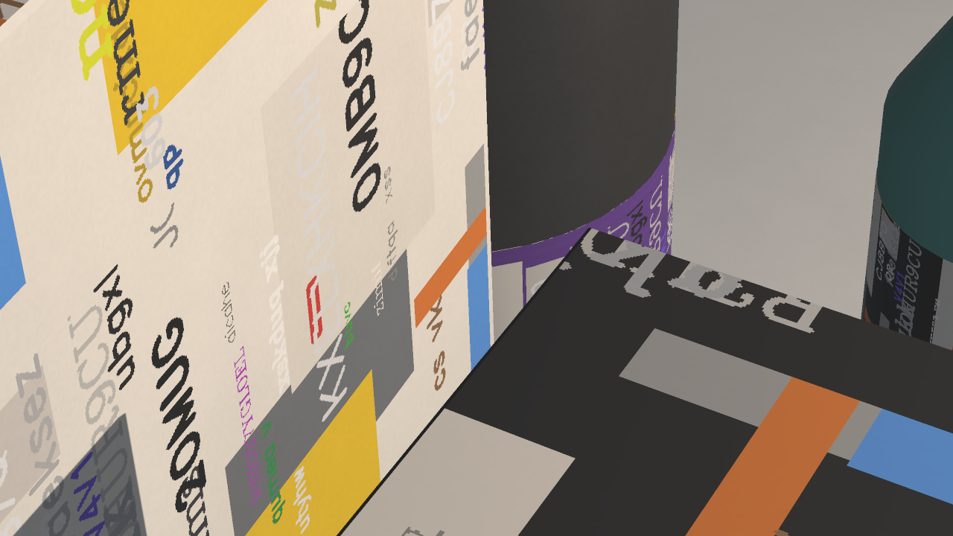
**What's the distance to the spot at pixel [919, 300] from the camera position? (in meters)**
Around 0.524 meters.

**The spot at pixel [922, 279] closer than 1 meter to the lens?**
Yes.

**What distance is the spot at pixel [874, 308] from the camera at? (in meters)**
Around 0.544 meters.

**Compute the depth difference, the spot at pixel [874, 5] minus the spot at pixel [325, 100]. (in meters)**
Around 0.473 meters.

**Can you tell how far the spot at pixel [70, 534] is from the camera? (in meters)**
Around 0.268 meters.

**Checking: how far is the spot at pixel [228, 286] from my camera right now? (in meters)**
Around 0.287 meters.

